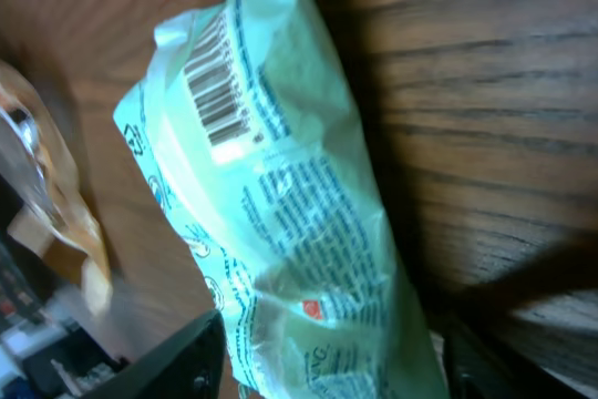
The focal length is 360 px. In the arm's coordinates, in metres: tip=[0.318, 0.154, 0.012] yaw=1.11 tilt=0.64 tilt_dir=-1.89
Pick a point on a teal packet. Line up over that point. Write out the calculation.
Teal packet: pixel (238, 120)
Going straight down, the gripper lands at: (331, 329)
Error right in the image ≈ -0.016 m
Error up in the image ≈ 0.056 m
Image right, in the arm's axes = (cos(yaw), sin(yaw)) = (cos(1.11), sin(1.11)) = (0.445, 0.896)
Image up, in the arm's axes = (-sin(yaw), cos(yaw)) = (-0.896, 0.445)
Move = error right × image right + error up × image up = -0.016 × (0.445, 0.896) + 0.056 × (-0.896, 0.445) = (-0.057, 0.011) m
Goal = tip + move = (0.318, 0.154) + (-0.057, 0.011) = (0.261, 0.165) m
Length of the move = √((-0.057)² + 0.011²) = 0.058 m
Already lined up (within 0.02 m)? 0.058 ≥ 0.02, so no
